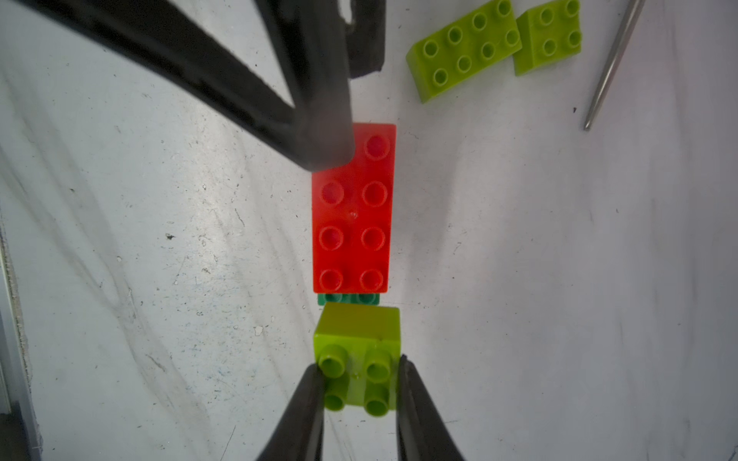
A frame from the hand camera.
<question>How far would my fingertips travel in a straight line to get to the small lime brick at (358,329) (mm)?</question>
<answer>17mm</answer>
